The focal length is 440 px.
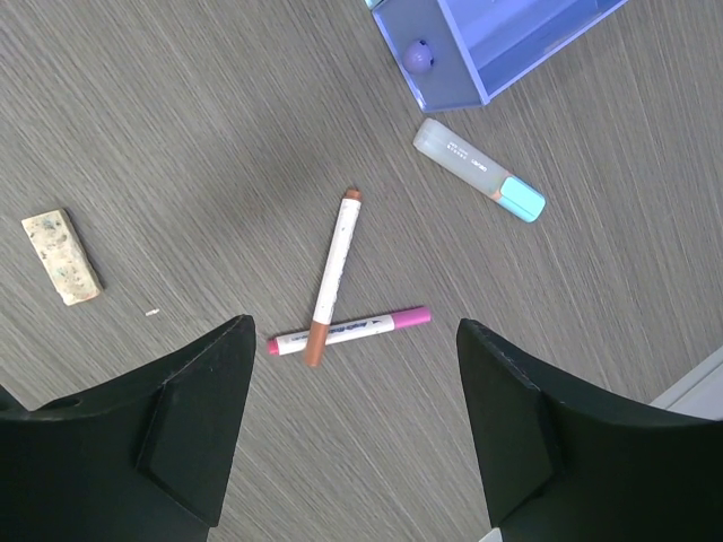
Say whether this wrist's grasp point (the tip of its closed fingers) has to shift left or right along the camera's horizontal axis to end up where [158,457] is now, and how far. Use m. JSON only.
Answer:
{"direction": "left", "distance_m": 0.034}

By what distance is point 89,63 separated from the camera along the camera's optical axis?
244 millimetres

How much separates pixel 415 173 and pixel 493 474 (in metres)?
0.241

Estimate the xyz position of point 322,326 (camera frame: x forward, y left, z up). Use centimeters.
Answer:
(29.9, 2.7, -3.8)

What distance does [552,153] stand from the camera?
13.72 inches

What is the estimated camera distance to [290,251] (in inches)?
11.93

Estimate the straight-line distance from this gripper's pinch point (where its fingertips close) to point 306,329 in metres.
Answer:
0.176

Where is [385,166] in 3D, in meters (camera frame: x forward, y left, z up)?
(0.310, -0.016, 0.073)

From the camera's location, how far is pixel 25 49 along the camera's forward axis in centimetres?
23.5

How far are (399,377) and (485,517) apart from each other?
186 mm

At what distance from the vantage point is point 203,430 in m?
0.101

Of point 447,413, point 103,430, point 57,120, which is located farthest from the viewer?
point 447,413

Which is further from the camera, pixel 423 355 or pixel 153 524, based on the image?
pixel 423 355

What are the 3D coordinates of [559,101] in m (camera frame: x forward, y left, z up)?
(0.340, -0.152, 0.131)

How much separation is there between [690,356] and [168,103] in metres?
0.531

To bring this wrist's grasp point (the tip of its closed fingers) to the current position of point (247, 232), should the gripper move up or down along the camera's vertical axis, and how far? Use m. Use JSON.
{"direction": "up", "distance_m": 0.043}

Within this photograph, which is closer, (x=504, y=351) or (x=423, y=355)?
(x=504, y=351)

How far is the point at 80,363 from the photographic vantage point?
0.278 m

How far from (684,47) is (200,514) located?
18.47 inches

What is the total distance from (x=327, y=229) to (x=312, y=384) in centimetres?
11.7

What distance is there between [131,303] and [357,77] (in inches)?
8.13

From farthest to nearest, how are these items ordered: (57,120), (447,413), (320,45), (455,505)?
(455,505) → (447,413) → (320,45) → (57,120)

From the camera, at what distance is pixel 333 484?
357 mm

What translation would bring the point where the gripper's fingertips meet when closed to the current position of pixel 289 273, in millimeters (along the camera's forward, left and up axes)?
(157, 48, 16)

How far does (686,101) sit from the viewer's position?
14.87 inches

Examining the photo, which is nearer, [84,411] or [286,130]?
[84,411]

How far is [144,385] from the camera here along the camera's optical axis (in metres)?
0.085
